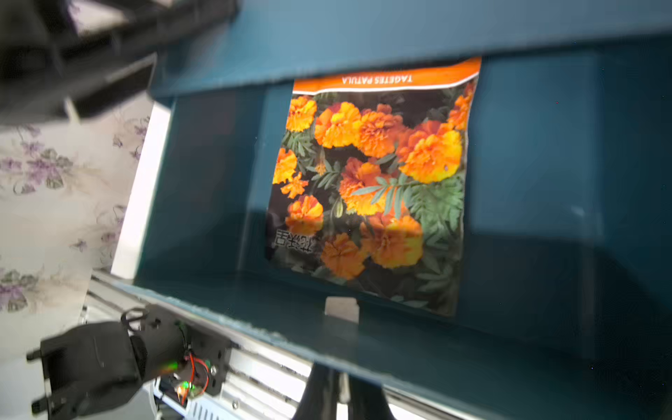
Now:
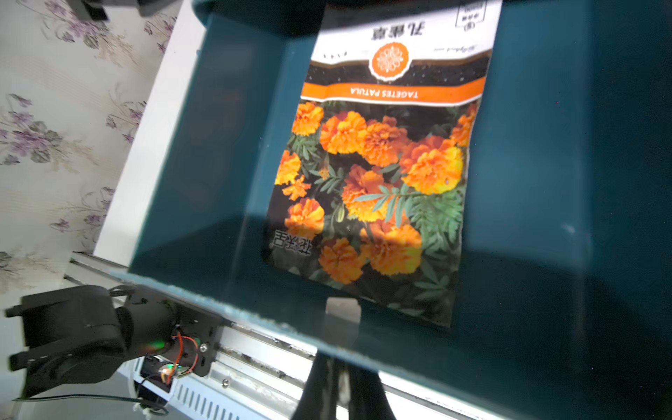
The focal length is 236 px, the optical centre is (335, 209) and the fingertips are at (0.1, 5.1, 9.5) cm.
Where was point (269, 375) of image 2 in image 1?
[275, 398]
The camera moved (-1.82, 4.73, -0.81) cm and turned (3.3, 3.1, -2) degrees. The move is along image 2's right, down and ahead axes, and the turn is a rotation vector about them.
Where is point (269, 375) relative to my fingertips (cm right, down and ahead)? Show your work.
Match in image 1: (275, 398)
Lens distortion: small
With the camera's turn undone = (275, 398) rotated by (-3.3, -3.1, 2) degrees = (250, 422)
Parallax in y = 422 - 375 = 47 px
Pixels from centre = 422 - 209 = 213 px
Depth = (focal length * move down - pixels from centre * move ahead) / parallax = (236 * 4.73 - 213 * (-0.81)) / 47 = (1116.28 - (-172.53)) / 47 = 1288.81 / 47 = 27.4 cm
Right of the camera: about -7.7 cm
Down from the camera: about 18.1 cm
Offset = (right, down, depth) - fingertips = (-7.7, 18.1, 27.4) - (0.1, 5.1, 9.5) = (-7.8, 13.0, 17.9) cm
Between the fingers? no
